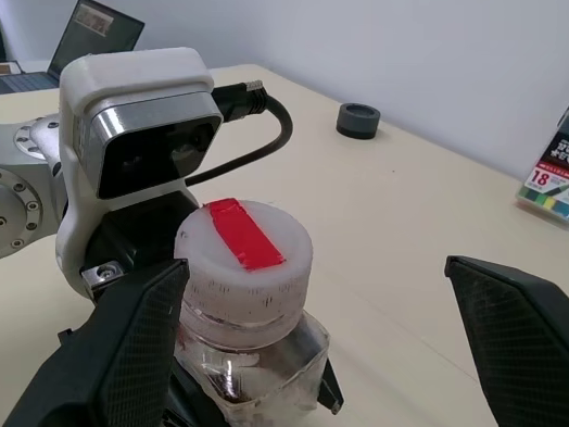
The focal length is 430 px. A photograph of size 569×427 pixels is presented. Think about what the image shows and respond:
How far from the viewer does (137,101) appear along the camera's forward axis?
0.130 metres

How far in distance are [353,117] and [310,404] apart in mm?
550

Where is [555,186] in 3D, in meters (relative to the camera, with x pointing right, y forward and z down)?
(0.324, 0.517, -0.032)

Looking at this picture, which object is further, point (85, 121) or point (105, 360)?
point (85, 121)

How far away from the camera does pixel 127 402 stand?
0.064 m

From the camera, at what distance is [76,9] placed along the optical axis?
1.109 m

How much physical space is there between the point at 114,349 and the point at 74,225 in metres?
0.121

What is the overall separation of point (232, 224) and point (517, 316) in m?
0.084

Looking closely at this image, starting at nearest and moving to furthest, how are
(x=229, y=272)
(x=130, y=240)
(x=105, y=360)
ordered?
1. (x=105, y=360)
2. (x=229, y=272)
3. (x=130, y=240)

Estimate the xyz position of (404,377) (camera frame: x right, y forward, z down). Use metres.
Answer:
(0.085, 0.301, 0.117)

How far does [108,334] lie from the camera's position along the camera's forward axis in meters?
0.065

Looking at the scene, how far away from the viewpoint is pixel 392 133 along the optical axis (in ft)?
2.310

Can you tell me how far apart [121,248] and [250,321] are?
0.223 ft

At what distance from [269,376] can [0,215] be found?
0.158 meters

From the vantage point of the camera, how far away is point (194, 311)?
12.5cm

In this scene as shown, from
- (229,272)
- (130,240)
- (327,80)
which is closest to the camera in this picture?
(229,272)

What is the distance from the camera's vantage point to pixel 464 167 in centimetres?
63.0

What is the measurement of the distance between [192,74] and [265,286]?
0.073 meters

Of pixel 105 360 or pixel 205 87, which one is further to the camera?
pixel 205 87

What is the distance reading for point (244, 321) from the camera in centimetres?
12.2

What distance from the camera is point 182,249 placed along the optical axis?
0.126 metres

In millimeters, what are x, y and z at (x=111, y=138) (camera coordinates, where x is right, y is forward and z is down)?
(-50, 122, -21)

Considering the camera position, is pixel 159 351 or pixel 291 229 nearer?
pixel 159 351
